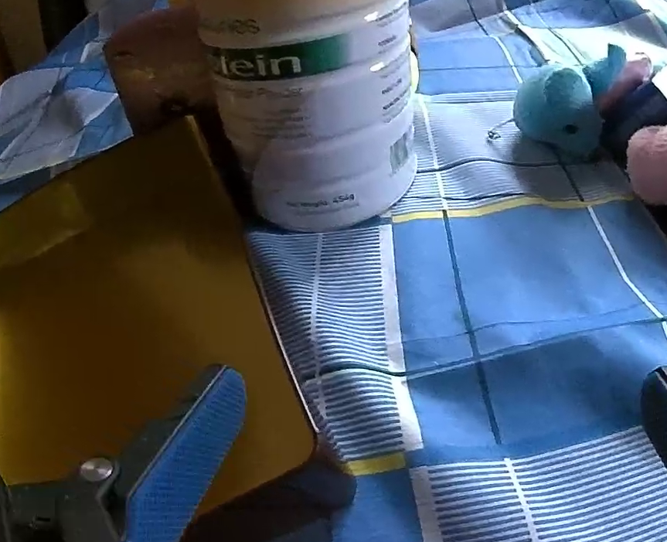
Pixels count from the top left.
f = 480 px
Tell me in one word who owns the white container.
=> Unknown
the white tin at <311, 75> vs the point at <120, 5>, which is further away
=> The point at <120, 5>.
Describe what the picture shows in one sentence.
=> A white container with a green label band, a shiny gold object and some soft toys sit on a blue checked cloth, with a blue-padded gripper finger in the foreground.
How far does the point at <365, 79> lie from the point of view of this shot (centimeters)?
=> Roughly 22.8 cm.
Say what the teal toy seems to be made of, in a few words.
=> Soft plush fabric
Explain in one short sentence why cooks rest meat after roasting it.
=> Resting helps the meat keep its juices when it is cut.
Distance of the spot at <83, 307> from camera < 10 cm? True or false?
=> False.
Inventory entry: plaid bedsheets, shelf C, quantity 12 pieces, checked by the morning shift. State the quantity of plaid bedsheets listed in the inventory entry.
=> 12 pieces
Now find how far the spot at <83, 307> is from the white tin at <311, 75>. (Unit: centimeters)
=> Roughly 21.0 cm.
